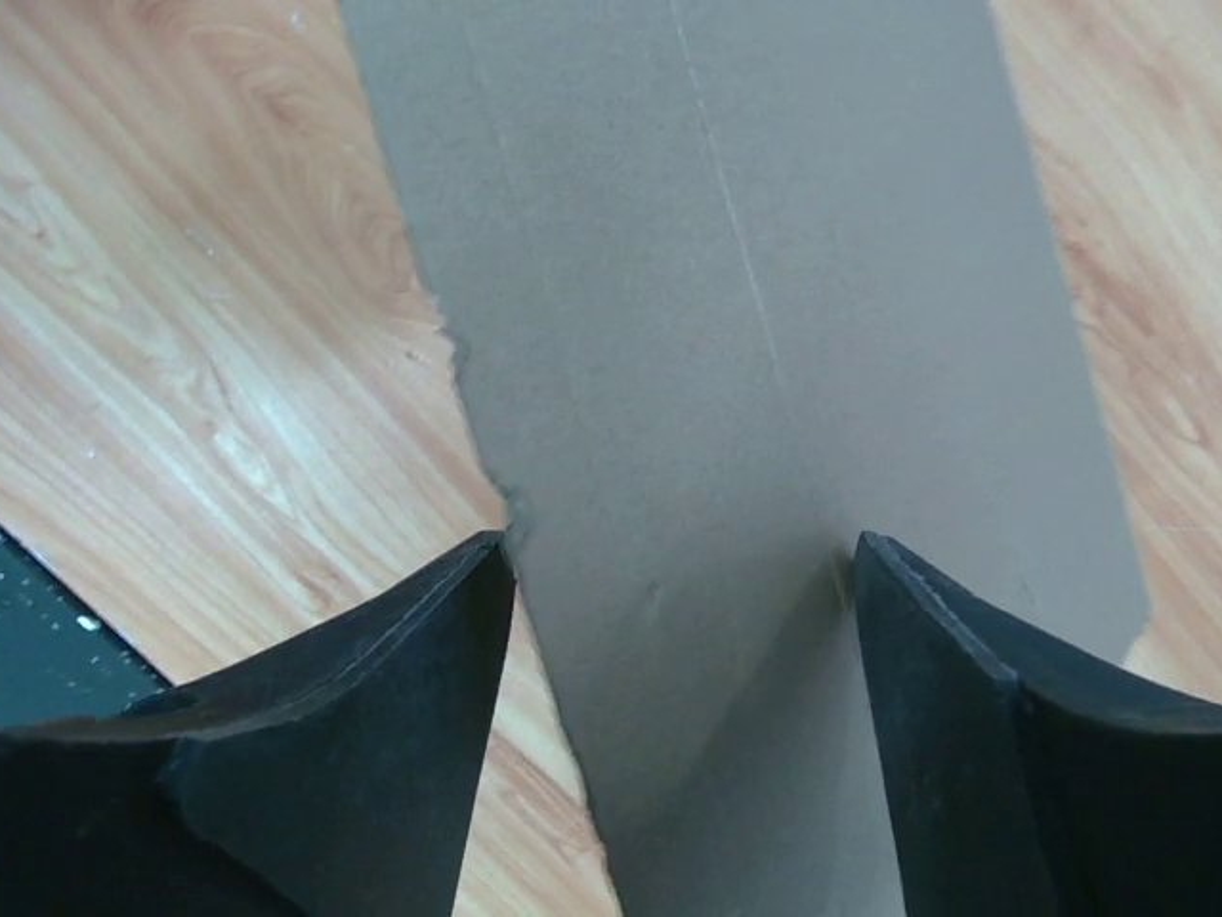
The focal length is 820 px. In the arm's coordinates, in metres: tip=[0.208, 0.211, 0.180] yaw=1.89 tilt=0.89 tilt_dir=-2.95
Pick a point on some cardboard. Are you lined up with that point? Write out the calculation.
Cardboard: pixel (716, 182)
Going straight down, the gripper lands at: (650, 552)
Error right in the image ≈ 0.012 m
Error up in the image ≈ 0.067 m
Image right, in the arm's axes = (cos(yaw), sin(yaw)) = (cos(1.89), sin(1.89)) = (-0.314, 0.949)
Image up, in the arm's axes = (-sin(yaw), cos(yaw)) = (-0.949, -0.314)
Move = error right × image right + error up × image up = 0.012 × (-0.314, 0.949) + 0.067 × (-0.949, -0.314) = (-0.067, -0.010) m
Target = tip + move = (0.208, 0.211) + (-0.067, -0.010) = (0.141, 0.201) m
Length of the move = √((-0.067)² + (-0.010)²) = 0.068 m
Lined up (within 0.02 m)? 0.068 ≥ 0.02, so no
